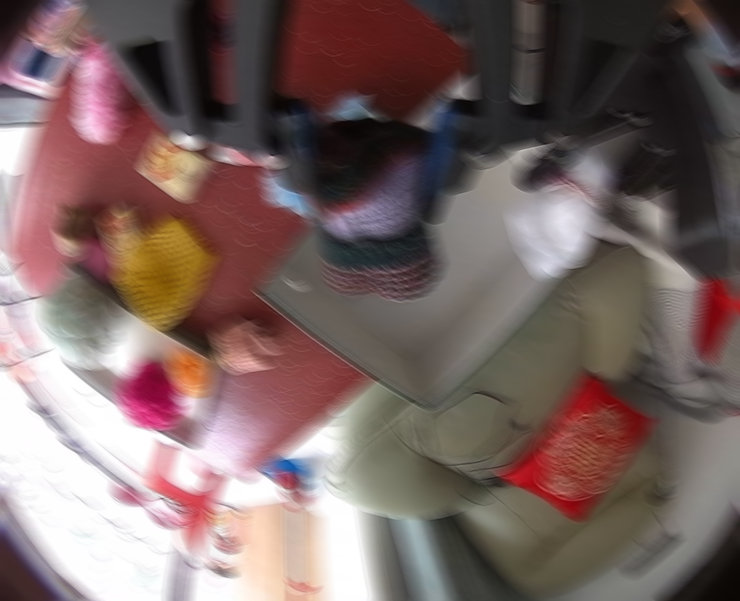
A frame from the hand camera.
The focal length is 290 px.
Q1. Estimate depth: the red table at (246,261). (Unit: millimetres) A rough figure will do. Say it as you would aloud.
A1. two hundred ninety-four millimetres

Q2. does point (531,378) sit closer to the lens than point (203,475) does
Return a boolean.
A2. true

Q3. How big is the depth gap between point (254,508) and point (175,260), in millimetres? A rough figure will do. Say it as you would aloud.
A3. nine hundred sixty-five millimetres

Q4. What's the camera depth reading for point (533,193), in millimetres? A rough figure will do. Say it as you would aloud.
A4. one hundred fifty-eight millimetres

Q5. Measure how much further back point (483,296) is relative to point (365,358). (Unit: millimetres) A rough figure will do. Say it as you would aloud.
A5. fifty-nine millimetres

